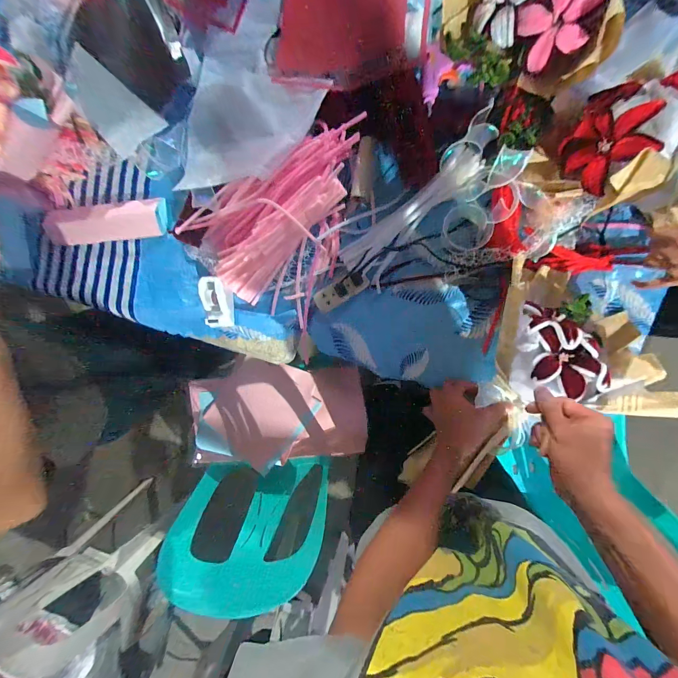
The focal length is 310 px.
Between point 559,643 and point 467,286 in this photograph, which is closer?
point 559,643

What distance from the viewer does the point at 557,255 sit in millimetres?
561

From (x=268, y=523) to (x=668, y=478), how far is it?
1462mm

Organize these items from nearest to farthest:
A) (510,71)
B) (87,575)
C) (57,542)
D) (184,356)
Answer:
(510,71)
(184,356)
(87,575)
(57,542)

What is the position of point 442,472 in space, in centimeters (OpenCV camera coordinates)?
(19.8, 25.5, 59.6)

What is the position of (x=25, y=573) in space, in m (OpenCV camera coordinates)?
(-1.300, 0.971, 1.290)

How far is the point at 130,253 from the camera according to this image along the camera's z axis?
708 mm

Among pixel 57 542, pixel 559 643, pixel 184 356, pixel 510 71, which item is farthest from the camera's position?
pixel 57 542

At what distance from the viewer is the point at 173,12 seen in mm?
631

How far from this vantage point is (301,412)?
100.9cm

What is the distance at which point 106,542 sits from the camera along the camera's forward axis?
1.311 metres

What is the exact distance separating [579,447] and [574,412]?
0.133 feet

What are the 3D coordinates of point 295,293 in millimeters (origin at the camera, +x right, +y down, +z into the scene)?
(-90, -94, 639)

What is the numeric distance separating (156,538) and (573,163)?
72.31 inches

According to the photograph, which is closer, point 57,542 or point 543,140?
point 543,140

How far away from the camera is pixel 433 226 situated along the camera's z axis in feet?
1.940

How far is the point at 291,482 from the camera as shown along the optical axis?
965 mm

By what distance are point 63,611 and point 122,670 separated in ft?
1.459

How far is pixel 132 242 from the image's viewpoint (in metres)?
0.698

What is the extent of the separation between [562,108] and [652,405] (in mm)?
498

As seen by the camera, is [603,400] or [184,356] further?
[184,356]

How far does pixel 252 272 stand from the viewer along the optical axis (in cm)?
60.9

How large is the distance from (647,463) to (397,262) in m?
1.358
